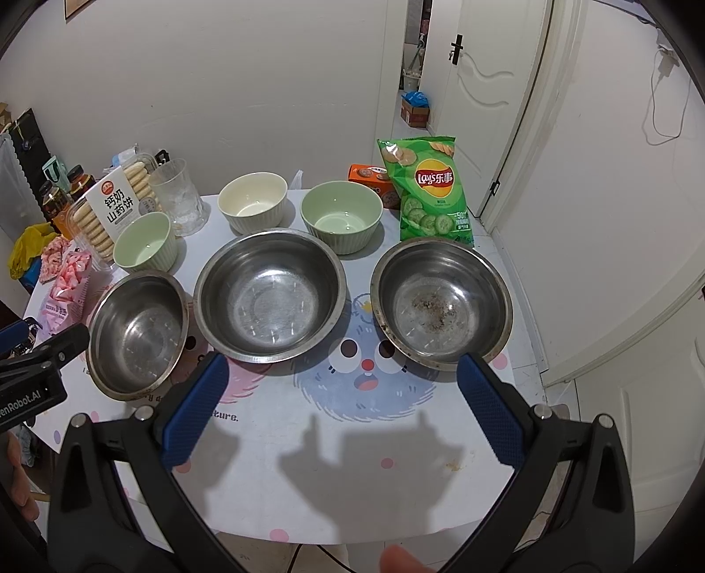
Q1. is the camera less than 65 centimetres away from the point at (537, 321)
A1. No

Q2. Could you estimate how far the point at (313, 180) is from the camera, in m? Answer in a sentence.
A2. From the lens, the point at (313, 180) is about 1.113 metres away.

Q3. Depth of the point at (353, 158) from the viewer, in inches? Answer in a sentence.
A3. The point at (353, 158) has a depth from the camera of 40.7 inches.

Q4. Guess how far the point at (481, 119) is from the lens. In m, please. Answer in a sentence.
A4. Relative to the camera, the point at (481, 119) sits at a depth of 1.182 metres.

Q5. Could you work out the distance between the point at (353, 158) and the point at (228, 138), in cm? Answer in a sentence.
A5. distance from the point at (353, 158) to the point at (228, 138) is roughly 51.6 centimetres

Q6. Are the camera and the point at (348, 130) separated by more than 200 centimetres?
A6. No

